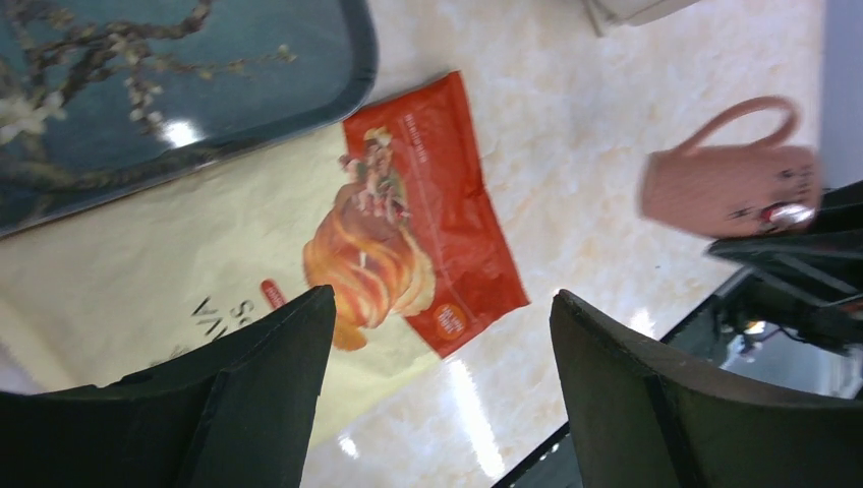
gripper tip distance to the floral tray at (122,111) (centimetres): 19.6
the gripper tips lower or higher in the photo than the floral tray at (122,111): lower
